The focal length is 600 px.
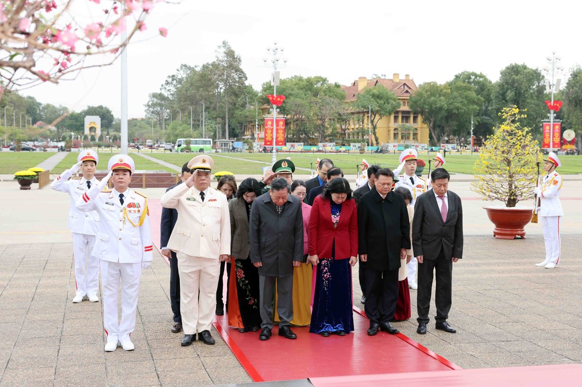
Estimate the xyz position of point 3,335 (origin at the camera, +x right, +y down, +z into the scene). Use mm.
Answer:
(-2841, 1399, 5895)

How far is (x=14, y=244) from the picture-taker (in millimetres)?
11438

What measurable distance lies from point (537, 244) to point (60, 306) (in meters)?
9.08

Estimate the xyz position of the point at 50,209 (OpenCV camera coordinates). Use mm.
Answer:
(-7042, 469, 17516)

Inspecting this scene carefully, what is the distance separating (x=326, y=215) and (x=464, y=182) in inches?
1037

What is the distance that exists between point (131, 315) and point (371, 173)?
312 cm

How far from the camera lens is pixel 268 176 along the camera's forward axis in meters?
6.70

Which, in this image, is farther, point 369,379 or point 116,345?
point 116,345

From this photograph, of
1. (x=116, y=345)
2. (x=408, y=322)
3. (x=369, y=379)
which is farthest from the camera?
(x=408, y=322)

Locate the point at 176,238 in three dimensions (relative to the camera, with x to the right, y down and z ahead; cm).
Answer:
(-109, 43, 571)

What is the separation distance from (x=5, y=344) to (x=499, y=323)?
197 inches

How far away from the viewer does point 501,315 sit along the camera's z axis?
22.3ft

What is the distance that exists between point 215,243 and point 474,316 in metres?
3.13

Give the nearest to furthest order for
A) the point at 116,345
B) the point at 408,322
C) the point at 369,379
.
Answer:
the point at 369,379, the point at 116,345, the point at 408,322

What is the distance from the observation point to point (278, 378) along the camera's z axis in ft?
15.9

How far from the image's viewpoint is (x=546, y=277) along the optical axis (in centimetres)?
884

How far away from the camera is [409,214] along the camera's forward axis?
23.8ft

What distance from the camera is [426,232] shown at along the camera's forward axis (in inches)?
249

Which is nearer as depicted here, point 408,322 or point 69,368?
point 69,368

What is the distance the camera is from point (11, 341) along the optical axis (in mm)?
5715

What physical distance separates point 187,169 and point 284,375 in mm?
2343

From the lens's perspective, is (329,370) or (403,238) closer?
(329,370)

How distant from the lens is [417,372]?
4910mm
